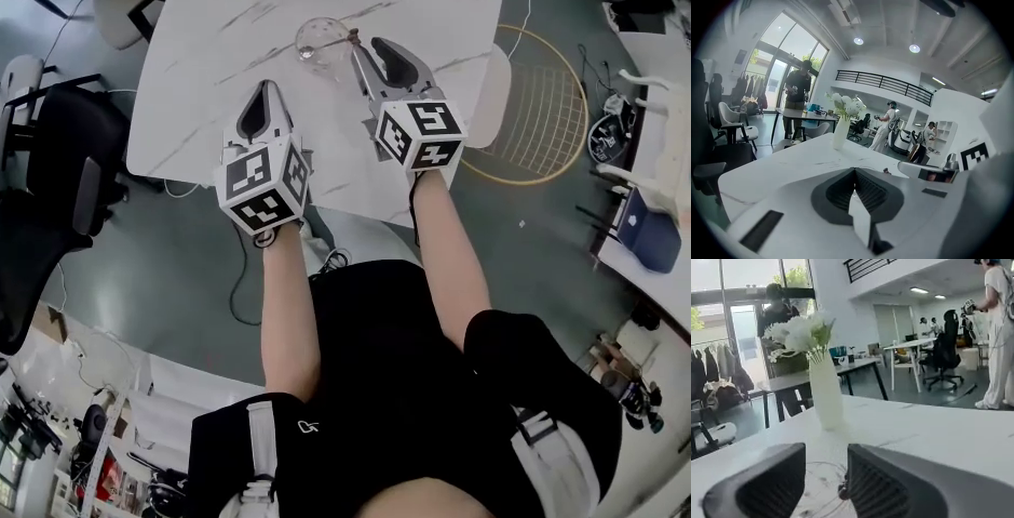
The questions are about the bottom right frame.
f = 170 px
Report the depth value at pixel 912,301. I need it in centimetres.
around 626.9 cm
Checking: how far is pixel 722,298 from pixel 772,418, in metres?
around 2.945 m
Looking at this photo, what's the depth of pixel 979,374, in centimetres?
around 267.6 cm
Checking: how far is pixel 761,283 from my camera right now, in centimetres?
around 332.2 cm
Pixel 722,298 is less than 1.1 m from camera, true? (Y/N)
N
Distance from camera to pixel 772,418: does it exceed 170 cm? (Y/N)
Y
